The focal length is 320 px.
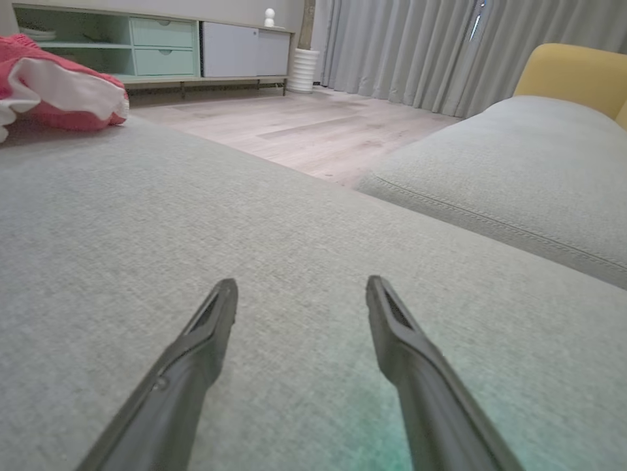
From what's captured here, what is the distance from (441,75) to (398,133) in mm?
1338

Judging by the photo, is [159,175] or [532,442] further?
[159,175]

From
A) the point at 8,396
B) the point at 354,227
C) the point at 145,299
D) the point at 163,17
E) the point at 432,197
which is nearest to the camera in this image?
the point at 8,396

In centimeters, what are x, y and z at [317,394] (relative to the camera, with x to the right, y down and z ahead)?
(0.1, 5.0, 9.9)

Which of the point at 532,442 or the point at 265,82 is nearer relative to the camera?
the point at 532,442

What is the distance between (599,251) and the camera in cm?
34.5

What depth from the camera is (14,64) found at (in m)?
0.229

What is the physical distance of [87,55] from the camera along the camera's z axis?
1.796 meters

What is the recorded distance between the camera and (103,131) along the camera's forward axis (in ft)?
1.041

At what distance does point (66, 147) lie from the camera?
26.0 cm

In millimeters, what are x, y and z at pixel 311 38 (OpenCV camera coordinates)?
(-21, -1933, 3317)

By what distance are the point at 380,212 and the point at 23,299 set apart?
0.213 m

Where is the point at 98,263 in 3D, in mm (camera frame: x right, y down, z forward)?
(-96, 12, 138)

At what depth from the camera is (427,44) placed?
3151mm

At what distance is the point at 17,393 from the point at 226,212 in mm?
131

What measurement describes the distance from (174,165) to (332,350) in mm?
210

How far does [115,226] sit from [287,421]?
0.451 ft

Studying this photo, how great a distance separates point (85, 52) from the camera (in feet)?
5.820

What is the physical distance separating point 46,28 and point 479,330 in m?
2.331

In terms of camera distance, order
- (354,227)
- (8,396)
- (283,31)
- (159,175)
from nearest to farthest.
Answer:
(8,396) < (354,227) < (159,175) < (283,31)

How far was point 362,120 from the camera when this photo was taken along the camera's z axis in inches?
97.60

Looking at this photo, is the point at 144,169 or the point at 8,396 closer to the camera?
the point at 8,396

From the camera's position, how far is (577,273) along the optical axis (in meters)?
0.213
